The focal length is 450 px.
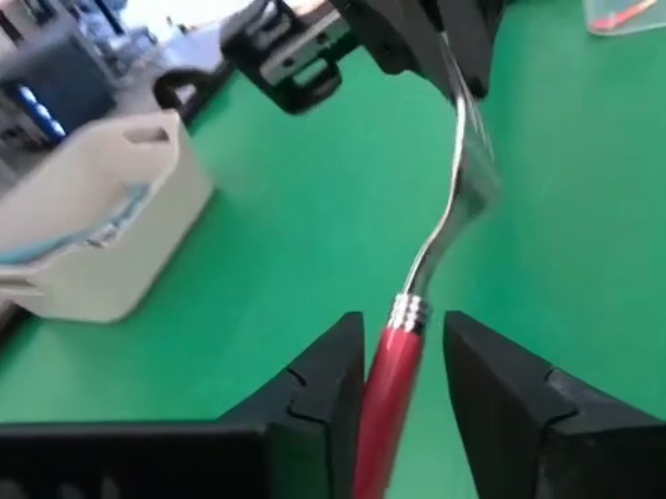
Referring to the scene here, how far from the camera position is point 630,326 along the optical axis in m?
0.229

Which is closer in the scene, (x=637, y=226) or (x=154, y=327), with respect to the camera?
(x=637, y=226)

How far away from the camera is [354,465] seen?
3.36 inches

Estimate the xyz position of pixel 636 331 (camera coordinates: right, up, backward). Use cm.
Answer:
(16.1, -4.4, -22.6)

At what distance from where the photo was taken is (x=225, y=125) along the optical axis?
576mm

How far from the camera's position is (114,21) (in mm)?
4371

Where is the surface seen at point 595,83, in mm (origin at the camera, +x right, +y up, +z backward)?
(230, 145, -377)

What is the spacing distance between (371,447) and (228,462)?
0.211ft

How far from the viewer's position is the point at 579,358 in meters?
0.228

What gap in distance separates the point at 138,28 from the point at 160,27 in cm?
19.7

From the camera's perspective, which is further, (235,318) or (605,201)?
(235,318)

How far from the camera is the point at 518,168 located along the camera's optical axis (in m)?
0.341

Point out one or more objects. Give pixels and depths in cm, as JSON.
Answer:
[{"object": "red handle", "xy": [387, 381], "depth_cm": 9.8}]

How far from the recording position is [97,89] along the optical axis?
11.116 ft

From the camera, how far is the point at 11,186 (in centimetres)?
308.7

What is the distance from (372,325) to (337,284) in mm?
47

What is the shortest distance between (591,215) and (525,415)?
27.1 centimetres

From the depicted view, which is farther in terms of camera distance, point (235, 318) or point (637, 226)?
point (235, 318)
